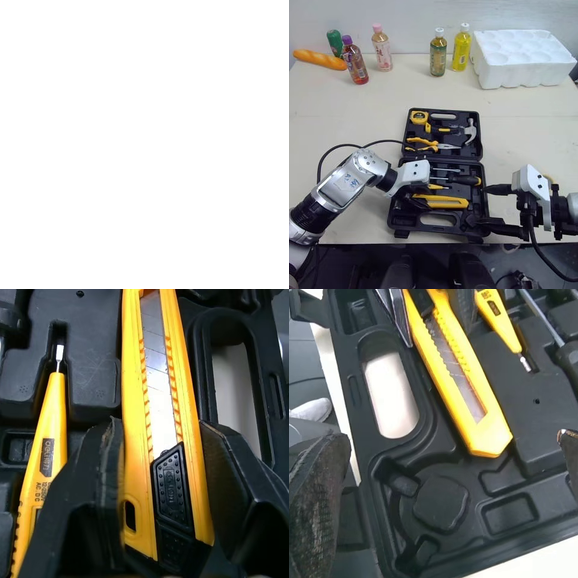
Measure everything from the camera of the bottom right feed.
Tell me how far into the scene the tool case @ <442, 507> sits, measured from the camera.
about 15.3 centimeters
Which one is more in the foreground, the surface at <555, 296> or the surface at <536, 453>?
the surface at <536, 453>
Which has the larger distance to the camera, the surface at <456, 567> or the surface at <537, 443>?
the surface at <537, 443>
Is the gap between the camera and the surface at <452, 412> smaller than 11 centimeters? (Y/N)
N
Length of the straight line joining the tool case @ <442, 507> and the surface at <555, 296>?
about 15.7 centimeters
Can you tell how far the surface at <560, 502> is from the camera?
about 14.5 centimeters
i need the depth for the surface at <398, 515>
about 15.6 centimeters
